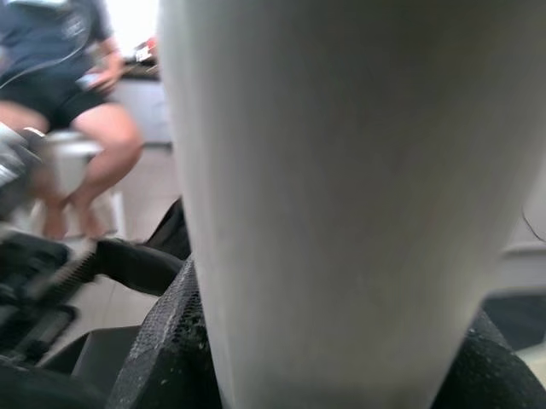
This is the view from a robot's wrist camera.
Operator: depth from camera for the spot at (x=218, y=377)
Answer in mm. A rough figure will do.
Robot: 63 mm.
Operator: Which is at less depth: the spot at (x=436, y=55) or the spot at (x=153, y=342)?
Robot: The spot at (x=436, y=55).
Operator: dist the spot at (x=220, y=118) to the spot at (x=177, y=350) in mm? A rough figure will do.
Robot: 41 mm.
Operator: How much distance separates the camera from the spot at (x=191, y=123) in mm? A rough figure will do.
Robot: 51 mm.
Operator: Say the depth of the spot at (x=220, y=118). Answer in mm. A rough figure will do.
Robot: 48 mm.
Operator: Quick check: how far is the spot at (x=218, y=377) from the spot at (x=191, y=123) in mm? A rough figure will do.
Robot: 46 mm.
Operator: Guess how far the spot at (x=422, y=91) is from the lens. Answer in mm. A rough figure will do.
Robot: 42 mm.
